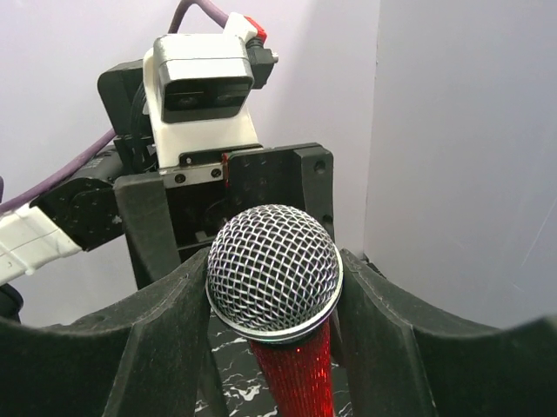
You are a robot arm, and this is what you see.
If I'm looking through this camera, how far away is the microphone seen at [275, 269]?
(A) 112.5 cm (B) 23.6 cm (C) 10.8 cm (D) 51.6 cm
C
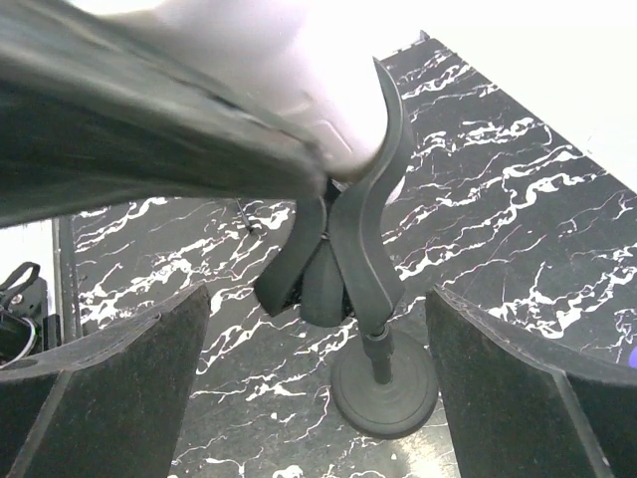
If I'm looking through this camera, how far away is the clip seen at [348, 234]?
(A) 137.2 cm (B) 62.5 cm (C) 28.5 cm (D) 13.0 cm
D
